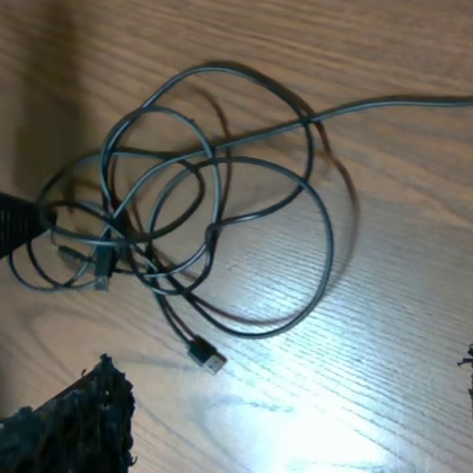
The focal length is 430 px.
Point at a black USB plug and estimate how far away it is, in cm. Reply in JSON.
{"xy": [204, 354], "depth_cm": 36.2}
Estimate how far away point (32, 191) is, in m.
0.410
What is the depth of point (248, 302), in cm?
34.3
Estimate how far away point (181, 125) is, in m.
0.346
